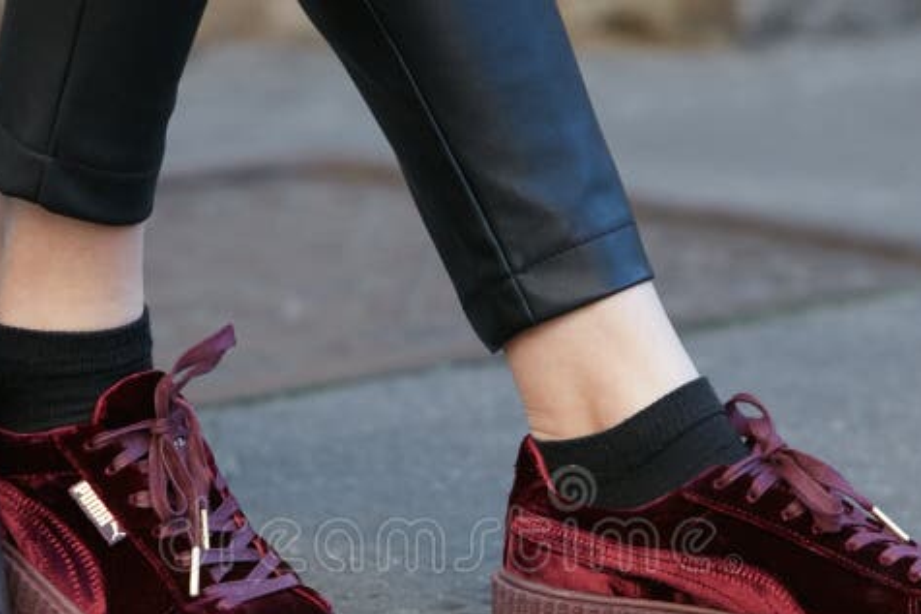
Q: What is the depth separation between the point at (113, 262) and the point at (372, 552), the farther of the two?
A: 0.25 m
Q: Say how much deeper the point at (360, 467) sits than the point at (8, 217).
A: 0.45 m
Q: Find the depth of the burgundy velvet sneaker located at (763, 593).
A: 1.48 m
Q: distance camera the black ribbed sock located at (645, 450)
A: 1.48 m
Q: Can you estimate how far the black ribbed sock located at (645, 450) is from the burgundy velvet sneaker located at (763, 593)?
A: 0.09 m
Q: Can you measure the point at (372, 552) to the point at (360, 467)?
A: 0.19 m
